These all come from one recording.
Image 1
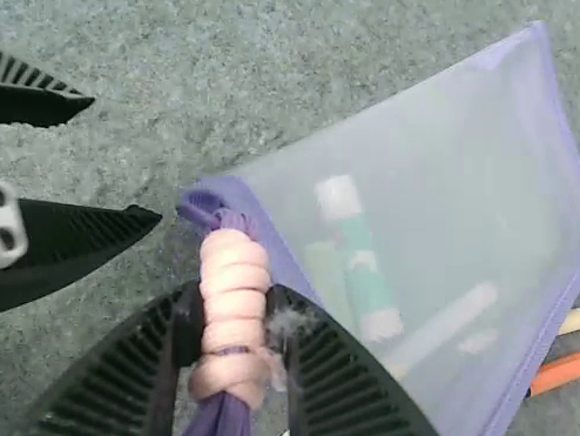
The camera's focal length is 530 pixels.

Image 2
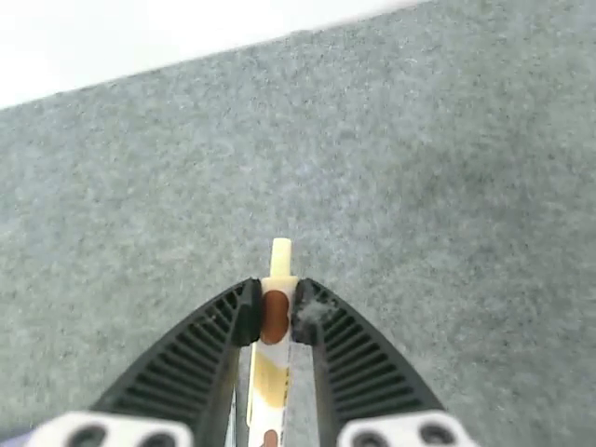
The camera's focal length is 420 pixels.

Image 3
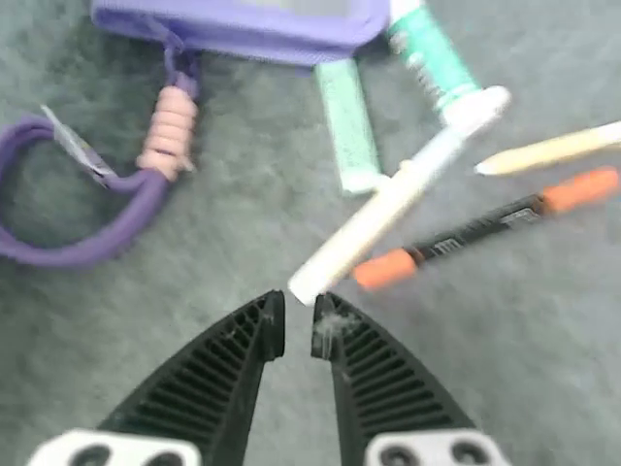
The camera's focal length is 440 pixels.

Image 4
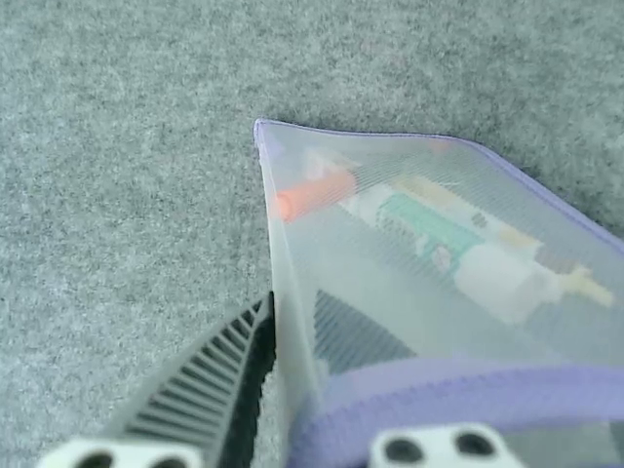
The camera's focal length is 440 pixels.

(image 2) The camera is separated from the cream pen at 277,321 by 13 cm.
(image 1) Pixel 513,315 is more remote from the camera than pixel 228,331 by 16 cm.
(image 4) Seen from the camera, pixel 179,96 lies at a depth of 28 cm.
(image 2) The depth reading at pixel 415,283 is 28 cm.
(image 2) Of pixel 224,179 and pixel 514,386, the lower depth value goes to pixel 514,386.
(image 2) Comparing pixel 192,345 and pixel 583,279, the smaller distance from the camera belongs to pixel 192,345.
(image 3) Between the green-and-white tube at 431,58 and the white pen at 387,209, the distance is 7 cm.
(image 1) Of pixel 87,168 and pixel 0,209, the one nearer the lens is pixel 0,209.
